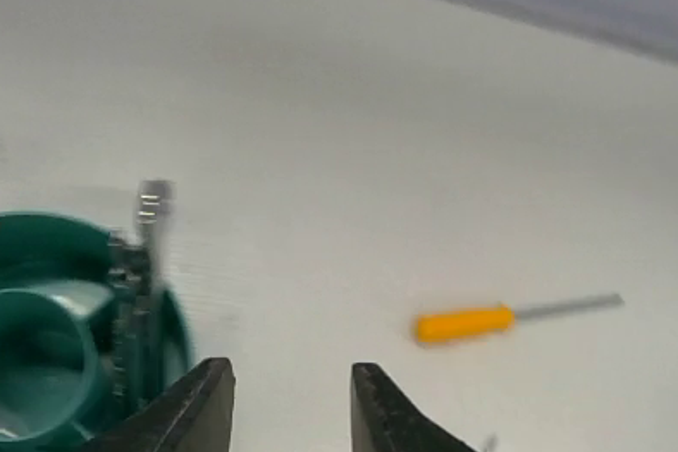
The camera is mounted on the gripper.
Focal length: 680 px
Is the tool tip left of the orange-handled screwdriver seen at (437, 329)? yes
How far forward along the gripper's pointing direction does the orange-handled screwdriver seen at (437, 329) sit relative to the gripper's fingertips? 0.171 metres
